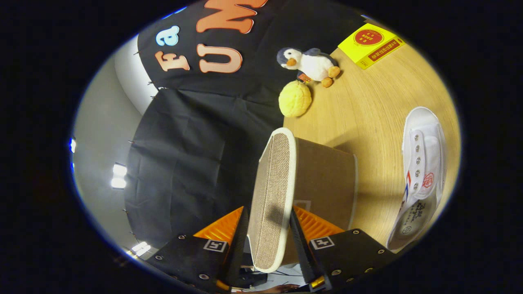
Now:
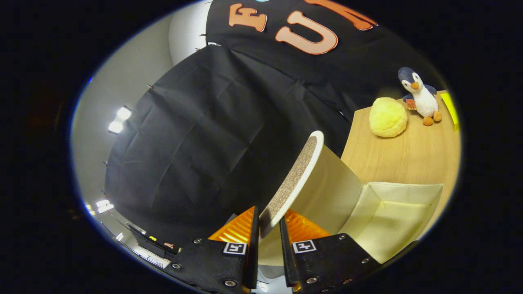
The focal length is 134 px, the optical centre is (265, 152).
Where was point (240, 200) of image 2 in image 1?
[234, 206]
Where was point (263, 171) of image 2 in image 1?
[241, 177]
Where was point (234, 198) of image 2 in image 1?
[229, 206]
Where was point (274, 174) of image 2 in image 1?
[251, 177]
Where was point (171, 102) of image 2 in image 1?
[152, 148]
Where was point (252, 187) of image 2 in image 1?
[238, 193]
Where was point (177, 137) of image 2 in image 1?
[167, 173]
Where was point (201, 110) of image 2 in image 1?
[175, 147]
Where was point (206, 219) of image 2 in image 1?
hidden
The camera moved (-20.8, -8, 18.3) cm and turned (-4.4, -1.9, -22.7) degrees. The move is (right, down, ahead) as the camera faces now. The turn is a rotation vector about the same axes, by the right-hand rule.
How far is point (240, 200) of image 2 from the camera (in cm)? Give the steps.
In image 1: (234, 206)
Lens distortion: too large to triangulate
Depth ~ 84.2 cm
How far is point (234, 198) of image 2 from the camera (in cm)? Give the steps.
In image 1: (229, 206)
Lens distortion: too large to triangulate
Depth ~ 83.1 cm
